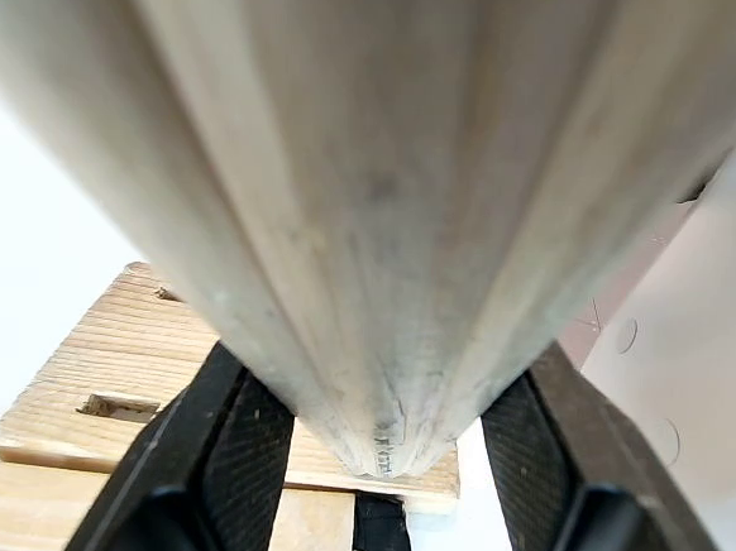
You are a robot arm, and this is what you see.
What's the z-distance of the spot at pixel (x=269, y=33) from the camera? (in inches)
roughly 1.2 inches

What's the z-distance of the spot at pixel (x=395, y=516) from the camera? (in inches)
roughly 8.1 inches

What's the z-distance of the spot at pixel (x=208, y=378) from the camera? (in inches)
roughly 2.6 inches

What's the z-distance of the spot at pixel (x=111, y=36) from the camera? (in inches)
roughly 1.3 inches

